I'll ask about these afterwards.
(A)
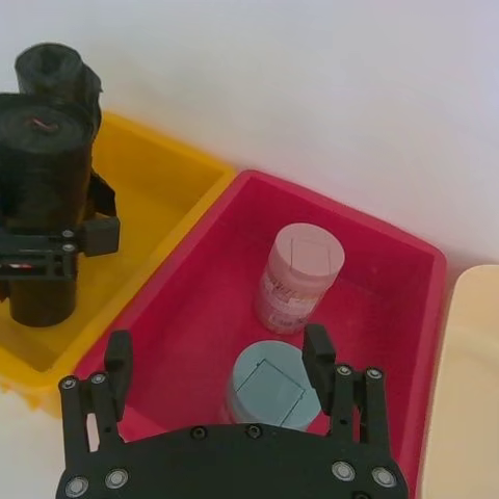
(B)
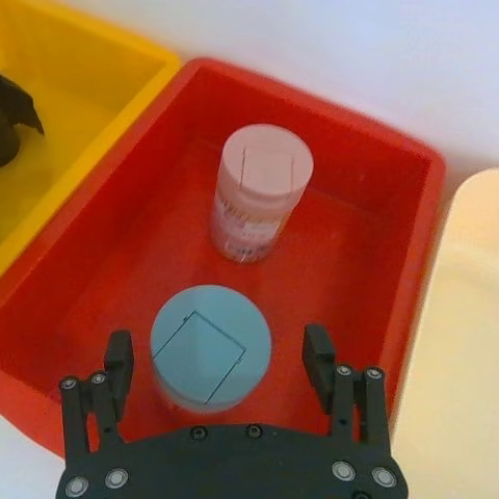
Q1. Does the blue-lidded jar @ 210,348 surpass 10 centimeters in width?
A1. No

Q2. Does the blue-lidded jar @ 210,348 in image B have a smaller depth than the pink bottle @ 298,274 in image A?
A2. Yes

